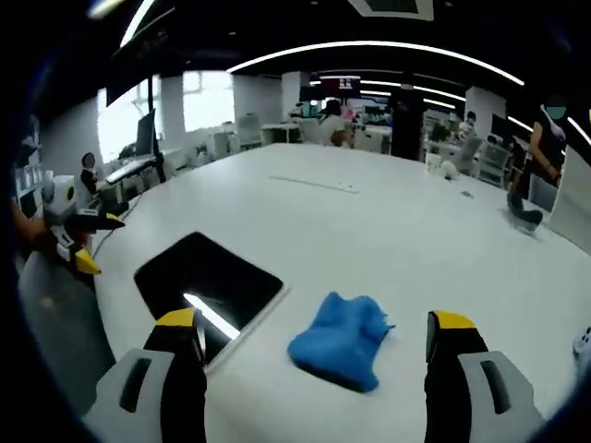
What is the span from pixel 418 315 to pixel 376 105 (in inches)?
239.27

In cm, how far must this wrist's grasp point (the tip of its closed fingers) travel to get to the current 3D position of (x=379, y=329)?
8.2

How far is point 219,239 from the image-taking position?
1.053 feet

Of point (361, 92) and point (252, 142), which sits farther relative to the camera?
point (252, 142)

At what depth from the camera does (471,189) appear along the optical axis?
570 millimetres

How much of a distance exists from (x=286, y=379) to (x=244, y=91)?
6.475m

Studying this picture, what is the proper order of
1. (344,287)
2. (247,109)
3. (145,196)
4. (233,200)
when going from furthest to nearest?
(247,109) → (145,196) → (233,200) → (344,287)

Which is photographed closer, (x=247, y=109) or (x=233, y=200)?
(x=233, y=200)

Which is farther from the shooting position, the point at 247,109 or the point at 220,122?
the point at 247,109

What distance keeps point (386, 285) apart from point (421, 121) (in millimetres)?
2321

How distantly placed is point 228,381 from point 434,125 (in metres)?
3.581

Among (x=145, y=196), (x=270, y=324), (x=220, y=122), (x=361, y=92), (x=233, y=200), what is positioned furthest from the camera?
(x=220, y=122)

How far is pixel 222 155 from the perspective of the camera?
417.2cm

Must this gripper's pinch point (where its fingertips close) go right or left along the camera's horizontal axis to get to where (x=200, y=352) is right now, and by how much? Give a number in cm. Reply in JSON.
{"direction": "left", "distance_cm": 6.3}

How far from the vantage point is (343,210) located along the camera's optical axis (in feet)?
1.327

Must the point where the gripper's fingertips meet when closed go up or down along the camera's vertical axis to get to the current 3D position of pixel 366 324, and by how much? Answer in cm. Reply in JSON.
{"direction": "down", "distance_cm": 4.1}

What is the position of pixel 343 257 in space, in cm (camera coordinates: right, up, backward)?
(5.4, -4.9, -28.0)

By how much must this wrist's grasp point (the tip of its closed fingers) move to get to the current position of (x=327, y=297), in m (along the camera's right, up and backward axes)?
(0.011, -0.024, -0.074)

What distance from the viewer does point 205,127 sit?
4.159 meters

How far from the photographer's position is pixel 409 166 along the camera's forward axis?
2.532 feet

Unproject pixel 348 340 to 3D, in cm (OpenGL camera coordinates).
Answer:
(3.5, -9.7, -14.1)

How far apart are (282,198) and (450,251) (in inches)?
14.88

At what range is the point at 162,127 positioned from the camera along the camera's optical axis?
323.6 cm

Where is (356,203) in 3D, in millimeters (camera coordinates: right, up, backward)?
(114, 49, -433)

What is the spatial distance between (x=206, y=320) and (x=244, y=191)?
1.272ft

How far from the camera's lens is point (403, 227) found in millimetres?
346

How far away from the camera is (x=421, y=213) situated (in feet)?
1.294
